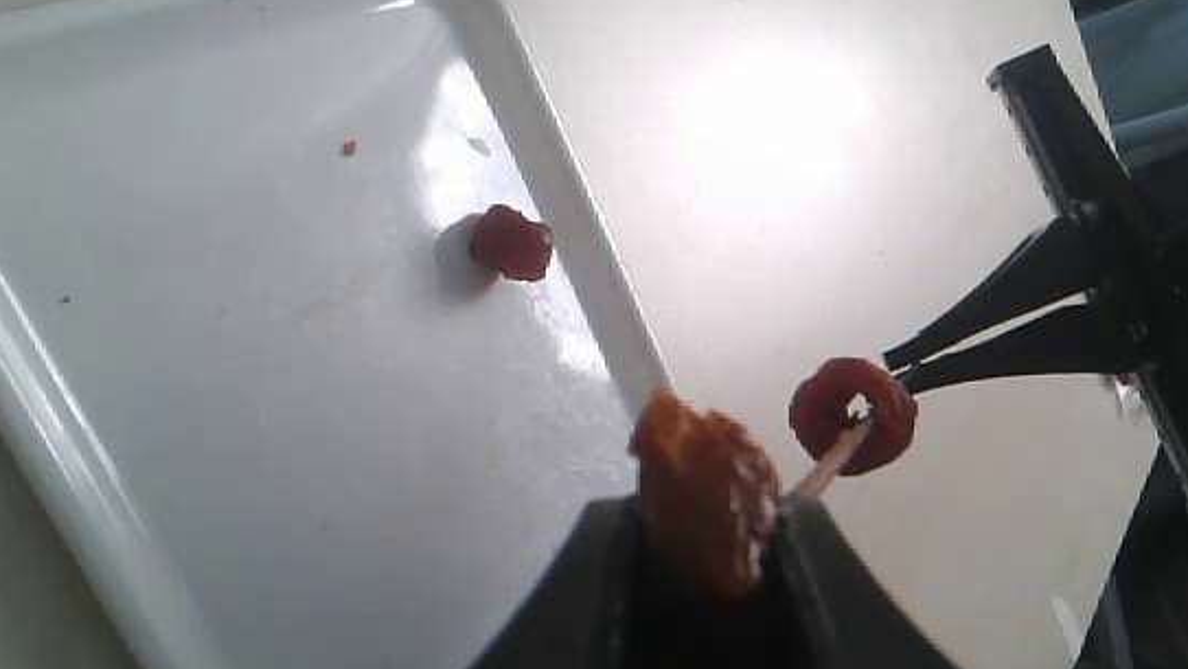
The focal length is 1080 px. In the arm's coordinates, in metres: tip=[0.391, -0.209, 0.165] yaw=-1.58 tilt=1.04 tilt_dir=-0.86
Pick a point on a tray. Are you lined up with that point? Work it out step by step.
Tray: at (126, 534)
Where the gripper would land if it went straight down: (12, 570)
Gap right in the picture ≈ 0.021 m
Gap up in the picture ≈ 0.008 m
Picture right, in the arm's axes = (cos(yaw), sin(yaw)) = (cos(-1.58), sin(-1.58)) = (-0.009, -1.000)
Picture up, in the arm's axes = (-sin(yaw), cos(yaw)) = (1.000, -0.009)
Move = gap right × picture right + gap up × picture up = 0.021 × (-0.009, -1.000) + 0.008 × (1.000, -0.009) = (0.008, -0.021) m
New position = tip + move = (0.391, -0.209) + (0.008, -0.021) = (0.399, -0.230) m
Length of the move = √(0.008² + (-0.021)²) = 0.022 m
Lined up (within 0.02 m)? 0.022 ≥ 0.02, so no
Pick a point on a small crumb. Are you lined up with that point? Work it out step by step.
Small crumb: at (347, 145)
Where the gripper would land if it went straight down: (12, 570)
Gap right in the picture ≈ 0.071 m
Gap up in the picture ≈ 0.118 m
Picture right, in the arm's axes = (cos(yaw), sin(yaw)) = (cos(-1.58), sin(-1.58)) = (-0.009, -1.000)
Picture up, in the arm's axes = (-sin(yaw), cos(yaw)) = (1.000, -0.009)
Move = gap right × picture right + gap up × picture up = 0.071 × (-0.009, -1.000) + 0.118 × (1.000, -0.009) = (0.117, -0.072) m
New position = tip + move = (0.391, -0.209) + (0.117, -0.072) = (0.508, -0.281) m
Length of the move = √(0.117² + (-0.072)²) = 0.137 m
Lined up (within 0.02 m)? 0.137 ≥ 0.02, so no
